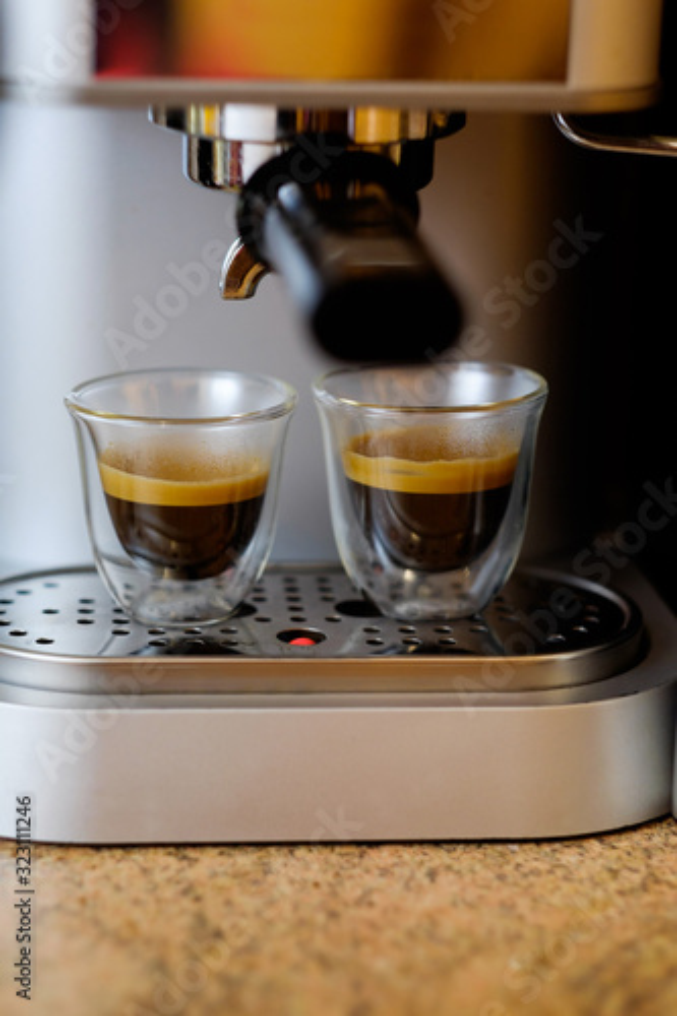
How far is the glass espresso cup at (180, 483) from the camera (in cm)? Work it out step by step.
Endpoints: (180, 369), (180, 627)
Physical size ≈ 6.8 cm
Apparent size = 627 - 369 = 258 px
Focal length ≈ 2480 px
Distance = focal length × physical size / apparent size = 2480 × 6.8 / 258 = 65.4 cm
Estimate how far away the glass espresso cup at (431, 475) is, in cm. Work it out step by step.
Endpoints: (433, 364), (433, 620)
Physical size ≈ 6.8 cm
Apparent size = 620 - 364 = 256 px
Distance = focal length × physical size / apparent size = 2480 × 6.8 / 256 = 65.9 cm
